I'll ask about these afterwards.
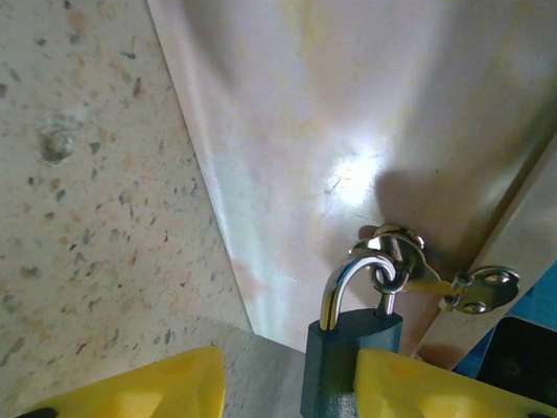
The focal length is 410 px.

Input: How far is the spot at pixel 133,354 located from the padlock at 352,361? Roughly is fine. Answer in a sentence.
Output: It's about 6 centimeters.
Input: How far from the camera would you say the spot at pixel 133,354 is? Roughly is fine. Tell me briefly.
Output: Around 10 centimeters.
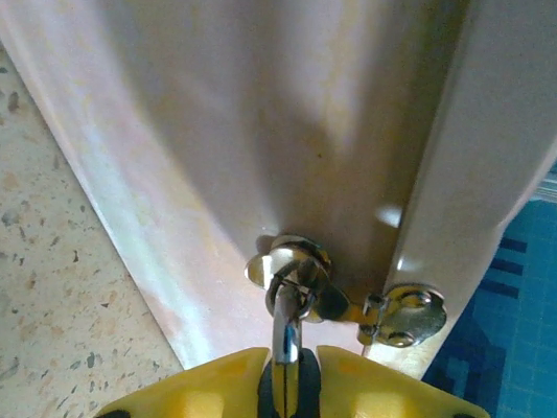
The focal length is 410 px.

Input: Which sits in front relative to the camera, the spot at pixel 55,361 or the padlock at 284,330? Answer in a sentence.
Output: The padlock at 284,330 is nearer the lens.
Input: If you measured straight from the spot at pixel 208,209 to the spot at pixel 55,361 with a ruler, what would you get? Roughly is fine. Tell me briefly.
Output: ~6 centimeters
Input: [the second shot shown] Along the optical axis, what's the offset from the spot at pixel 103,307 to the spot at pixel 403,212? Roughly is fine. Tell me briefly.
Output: -5 centimeters.
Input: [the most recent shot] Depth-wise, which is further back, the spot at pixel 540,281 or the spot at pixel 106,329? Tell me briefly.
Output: The spot at pixel 540,281, by depth.
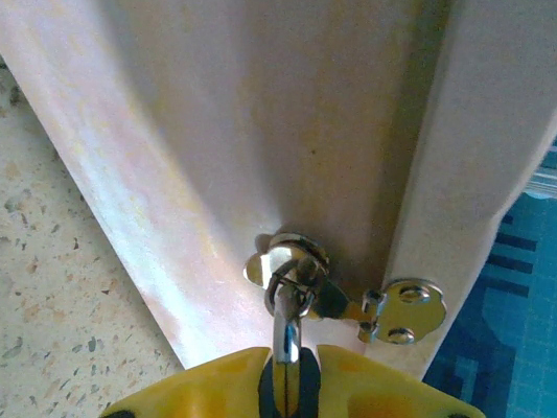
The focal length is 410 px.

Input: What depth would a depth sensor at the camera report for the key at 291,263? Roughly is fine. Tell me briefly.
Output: About 8 centimeters.
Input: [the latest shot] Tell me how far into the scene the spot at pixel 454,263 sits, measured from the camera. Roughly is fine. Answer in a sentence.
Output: The depth is 6 centimeters.
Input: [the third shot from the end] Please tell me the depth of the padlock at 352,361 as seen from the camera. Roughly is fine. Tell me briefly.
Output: Around 9 centimeters.
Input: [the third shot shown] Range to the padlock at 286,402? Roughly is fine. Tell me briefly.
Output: Maybe 7 centimeters.
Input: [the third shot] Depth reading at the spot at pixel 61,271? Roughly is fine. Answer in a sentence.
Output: The camera is 10 centimeters from the spot at pixel 61,271.
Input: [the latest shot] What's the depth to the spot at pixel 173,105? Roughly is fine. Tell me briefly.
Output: Estimated at 7 centimeters.
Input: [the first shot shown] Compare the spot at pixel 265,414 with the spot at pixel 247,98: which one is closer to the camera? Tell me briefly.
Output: Should be the spot at pixel 247,98.
